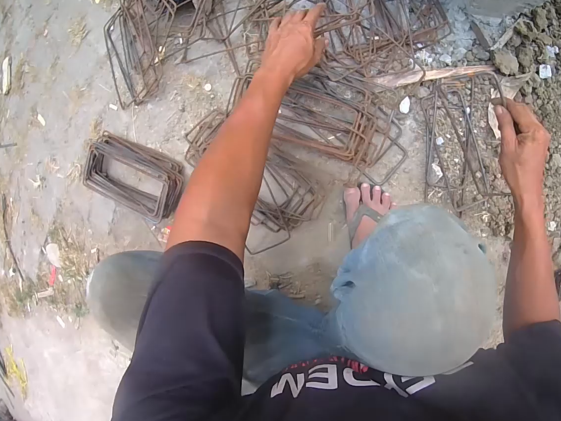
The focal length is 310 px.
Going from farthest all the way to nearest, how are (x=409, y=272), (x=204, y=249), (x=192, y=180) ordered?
(x=192, y=180) → (x=204, y=249) → (x=409, y=272)

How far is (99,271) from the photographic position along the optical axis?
1.083 feet

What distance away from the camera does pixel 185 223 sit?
0.937 feet

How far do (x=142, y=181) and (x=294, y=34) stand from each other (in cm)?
48.2

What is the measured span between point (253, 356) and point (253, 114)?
12.76 inches

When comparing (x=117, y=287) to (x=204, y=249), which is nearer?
(x=204, y=249)

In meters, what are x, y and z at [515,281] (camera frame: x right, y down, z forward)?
(0.330, 0.109, 0.332)

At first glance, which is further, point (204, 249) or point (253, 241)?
point (253, 241)

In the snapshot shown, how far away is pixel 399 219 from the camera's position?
21.4cm

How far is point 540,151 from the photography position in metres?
0.28

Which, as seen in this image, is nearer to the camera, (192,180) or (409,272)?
(409,272)

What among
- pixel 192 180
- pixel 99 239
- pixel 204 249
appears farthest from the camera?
pixel 99 239

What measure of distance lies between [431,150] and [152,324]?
1.870ft

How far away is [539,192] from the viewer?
298mm

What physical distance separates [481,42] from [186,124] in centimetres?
67.1

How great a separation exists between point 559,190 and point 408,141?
0.41m

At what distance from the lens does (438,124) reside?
1.775 feet

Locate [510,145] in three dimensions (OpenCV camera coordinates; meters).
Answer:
(0.302, -0.084, 0.313)

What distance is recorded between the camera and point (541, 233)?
29.6 centimetres

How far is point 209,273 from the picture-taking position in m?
0.25

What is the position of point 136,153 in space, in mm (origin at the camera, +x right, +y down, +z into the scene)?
(-327, -121, 623)

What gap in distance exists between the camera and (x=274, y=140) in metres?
0.62

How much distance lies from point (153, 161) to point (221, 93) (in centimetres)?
20.8
